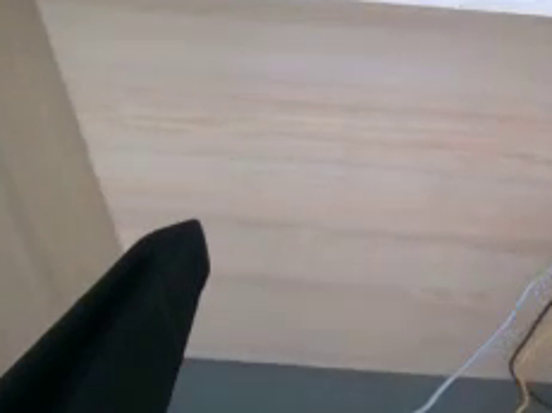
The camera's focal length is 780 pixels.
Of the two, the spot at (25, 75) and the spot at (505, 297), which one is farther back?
The spot at (505, 297).

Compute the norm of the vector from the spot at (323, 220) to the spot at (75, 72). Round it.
Roughly 33 centimetres.

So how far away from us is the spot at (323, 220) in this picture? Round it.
Roughly 104 centimetres.

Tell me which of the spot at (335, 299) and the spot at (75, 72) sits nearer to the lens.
The spot at (75, 72).

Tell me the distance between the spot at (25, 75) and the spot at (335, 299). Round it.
Roughly 49 centimetres.

